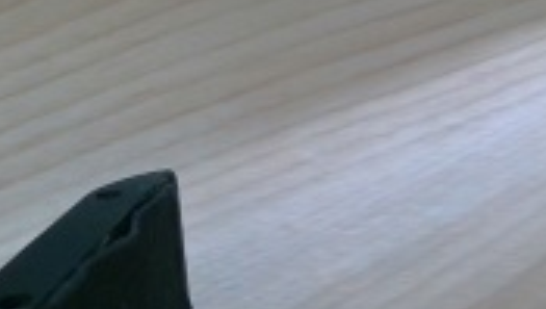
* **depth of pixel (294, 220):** 5.2in
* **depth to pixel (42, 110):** 6.0in
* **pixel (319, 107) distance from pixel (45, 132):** 2.2in
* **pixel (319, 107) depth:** 5.7in
